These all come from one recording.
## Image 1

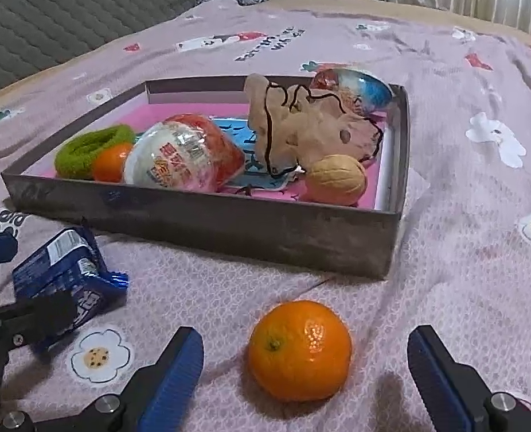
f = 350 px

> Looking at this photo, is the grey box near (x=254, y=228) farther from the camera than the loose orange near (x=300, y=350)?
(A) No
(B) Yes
(B)
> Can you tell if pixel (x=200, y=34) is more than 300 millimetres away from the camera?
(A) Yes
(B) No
(A)
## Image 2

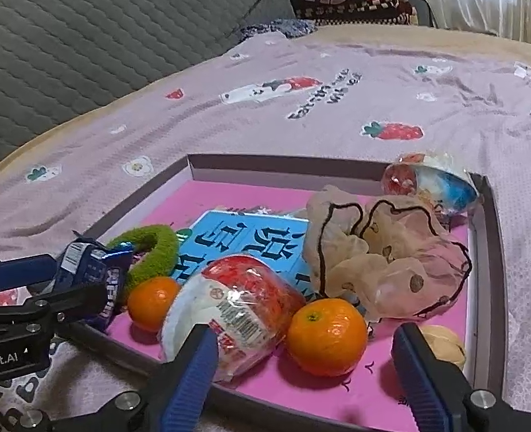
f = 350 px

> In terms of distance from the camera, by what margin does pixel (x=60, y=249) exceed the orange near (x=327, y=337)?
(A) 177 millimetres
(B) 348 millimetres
(A)
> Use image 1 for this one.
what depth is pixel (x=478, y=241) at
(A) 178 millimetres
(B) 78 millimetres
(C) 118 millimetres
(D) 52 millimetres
(A)
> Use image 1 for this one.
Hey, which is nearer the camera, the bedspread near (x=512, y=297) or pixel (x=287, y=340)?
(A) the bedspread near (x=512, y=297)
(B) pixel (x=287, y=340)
(B)
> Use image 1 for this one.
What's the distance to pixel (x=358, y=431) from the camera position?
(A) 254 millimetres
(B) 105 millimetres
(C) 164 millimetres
(B)
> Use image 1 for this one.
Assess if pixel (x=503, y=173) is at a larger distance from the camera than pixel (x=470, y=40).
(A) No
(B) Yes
(A)
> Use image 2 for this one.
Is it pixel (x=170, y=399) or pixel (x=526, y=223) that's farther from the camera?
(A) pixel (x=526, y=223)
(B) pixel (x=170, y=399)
(A)
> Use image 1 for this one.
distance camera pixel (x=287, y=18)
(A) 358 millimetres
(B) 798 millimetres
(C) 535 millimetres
(B)
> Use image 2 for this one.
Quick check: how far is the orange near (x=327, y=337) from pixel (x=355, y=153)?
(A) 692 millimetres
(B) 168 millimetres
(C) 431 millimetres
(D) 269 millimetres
(D)
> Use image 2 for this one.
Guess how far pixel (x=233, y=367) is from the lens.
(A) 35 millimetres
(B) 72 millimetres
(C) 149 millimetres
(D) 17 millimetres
(C)
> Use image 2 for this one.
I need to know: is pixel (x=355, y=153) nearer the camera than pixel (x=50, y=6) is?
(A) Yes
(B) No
(A)
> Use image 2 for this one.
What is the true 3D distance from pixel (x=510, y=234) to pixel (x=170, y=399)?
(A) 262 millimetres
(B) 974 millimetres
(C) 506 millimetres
(A)
